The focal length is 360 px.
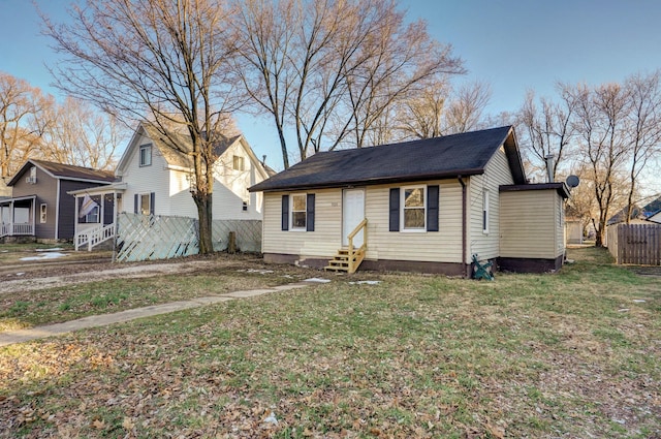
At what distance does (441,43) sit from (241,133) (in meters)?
12.8

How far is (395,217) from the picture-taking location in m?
11.1

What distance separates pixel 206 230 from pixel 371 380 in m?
14.2

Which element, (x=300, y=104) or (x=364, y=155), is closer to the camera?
(x=364, y=155)

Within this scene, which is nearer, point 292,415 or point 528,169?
point 292,415

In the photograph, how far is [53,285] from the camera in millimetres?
8328

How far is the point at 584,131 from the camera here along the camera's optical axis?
2670 centimetres

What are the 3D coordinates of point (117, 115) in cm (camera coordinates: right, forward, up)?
(-864, 1467, 423)

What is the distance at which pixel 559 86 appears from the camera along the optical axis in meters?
27.1

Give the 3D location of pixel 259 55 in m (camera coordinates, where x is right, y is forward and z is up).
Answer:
(-3.99, 20.41, 9.26)

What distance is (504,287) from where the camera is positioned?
873cm

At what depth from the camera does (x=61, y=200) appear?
2362cm

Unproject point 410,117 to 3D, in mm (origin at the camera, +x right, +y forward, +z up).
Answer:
(5317, 24047, 6792)

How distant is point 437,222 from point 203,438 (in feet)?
29.4

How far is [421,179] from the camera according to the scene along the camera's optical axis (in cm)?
1046

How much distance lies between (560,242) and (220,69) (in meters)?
15.5

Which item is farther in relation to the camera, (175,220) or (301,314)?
(175,220)

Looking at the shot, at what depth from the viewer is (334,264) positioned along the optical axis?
1206 centimetres

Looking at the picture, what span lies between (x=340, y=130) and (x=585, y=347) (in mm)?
20610

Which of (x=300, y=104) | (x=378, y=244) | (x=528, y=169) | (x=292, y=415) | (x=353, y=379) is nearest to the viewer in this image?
(x=292, y=415)

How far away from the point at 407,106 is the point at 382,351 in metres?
21.6

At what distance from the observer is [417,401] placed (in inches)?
120

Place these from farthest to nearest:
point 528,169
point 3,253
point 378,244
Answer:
point 528,169
point 3,253
point 378,244
